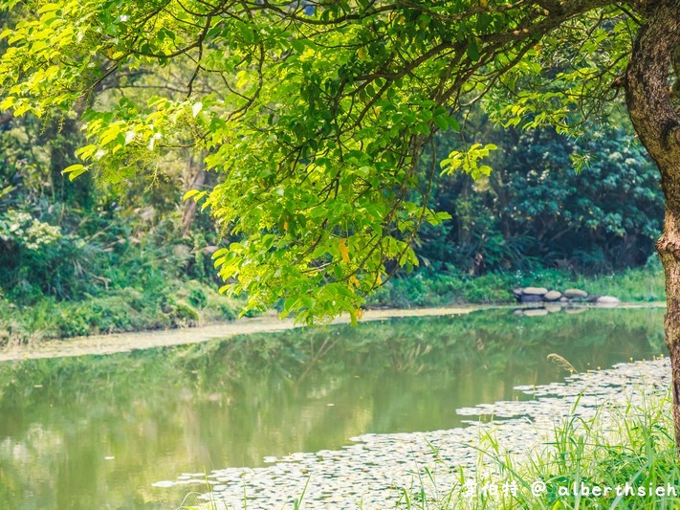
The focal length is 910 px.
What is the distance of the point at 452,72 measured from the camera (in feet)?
15.4

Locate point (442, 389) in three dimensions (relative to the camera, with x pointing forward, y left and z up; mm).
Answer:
(11920, -1344, -1770)

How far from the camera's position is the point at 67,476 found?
786cm

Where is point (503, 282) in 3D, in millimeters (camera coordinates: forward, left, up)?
(25157, -4536, -769)

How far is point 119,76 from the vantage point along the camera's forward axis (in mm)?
18158

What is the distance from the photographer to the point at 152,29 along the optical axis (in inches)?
158

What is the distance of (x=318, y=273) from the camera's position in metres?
4.24

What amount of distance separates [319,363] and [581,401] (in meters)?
5.54

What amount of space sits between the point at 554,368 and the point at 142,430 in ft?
20.9

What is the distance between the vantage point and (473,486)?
5.07 meters

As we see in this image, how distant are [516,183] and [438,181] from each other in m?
2.29

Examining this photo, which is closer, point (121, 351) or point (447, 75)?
point (447, 75)

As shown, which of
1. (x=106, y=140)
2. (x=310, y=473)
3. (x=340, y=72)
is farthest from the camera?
(x=310, y=473)

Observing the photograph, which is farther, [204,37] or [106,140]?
[204,37]

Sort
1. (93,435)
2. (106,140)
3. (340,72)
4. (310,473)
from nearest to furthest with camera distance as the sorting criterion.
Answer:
(106,140)
(340,72)
(310,473)
(93,435)

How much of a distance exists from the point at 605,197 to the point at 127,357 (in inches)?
657

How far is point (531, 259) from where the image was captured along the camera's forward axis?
2692 cm

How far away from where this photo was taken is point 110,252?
18411 mm

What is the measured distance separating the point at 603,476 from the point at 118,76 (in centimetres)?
1584

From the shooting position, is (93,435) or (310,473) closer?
(310,473)

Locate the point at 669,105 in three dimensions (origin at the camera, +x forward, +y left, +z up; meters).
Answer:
(4.04, -1.47, 0.67)

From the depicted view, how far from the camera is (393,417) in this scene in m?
9.97

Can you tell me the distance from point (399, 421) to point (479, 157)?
4775 mm
